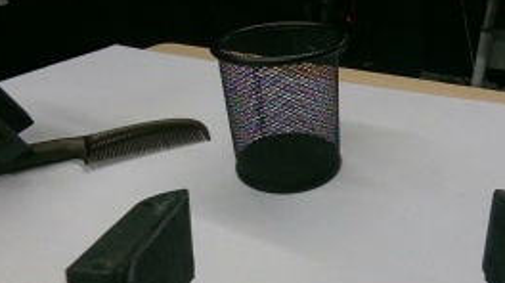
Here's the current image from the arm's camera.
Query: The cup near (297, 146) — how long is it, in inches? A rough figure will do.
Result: roughly 5 in
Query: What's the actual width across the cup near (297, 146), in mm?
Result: roughly 75 mm
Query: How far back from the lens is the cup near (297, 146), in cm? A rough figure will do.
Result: roughly 28 cm
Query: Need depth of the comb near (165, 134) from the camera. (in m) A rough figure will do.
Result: roughly 0.37 m
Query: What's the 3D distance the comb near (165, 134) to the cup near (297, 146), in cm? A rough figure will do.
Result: roughly 15 cm
